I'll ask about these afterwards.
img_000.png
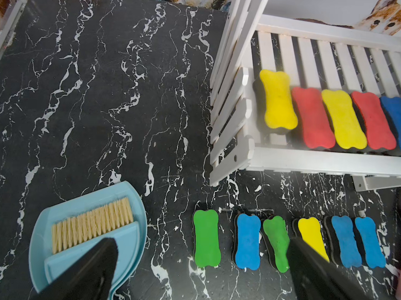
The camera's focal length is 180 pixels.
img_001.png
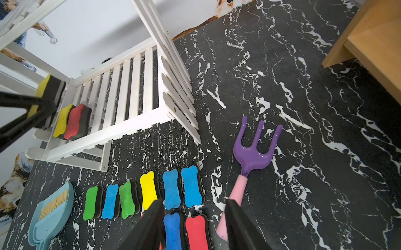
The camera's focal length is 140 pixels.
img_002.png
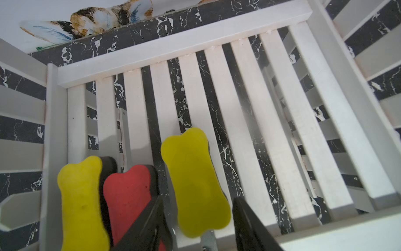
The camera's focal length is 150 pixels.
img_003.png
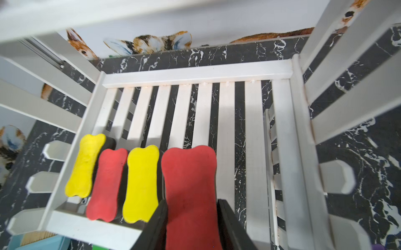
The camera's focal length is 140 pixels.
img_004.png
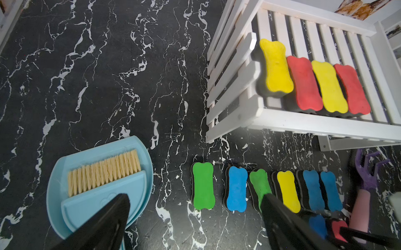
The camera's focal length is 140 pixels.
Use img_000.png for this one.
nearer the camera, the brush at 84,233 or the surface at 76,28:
the brush at 84,233
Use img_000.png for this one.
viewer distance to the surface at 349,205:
33.2 centimetres
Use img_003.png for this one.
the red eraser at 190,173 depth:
8.9 centimetres
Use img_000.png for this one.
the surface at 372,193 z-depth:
34.4 centimetres
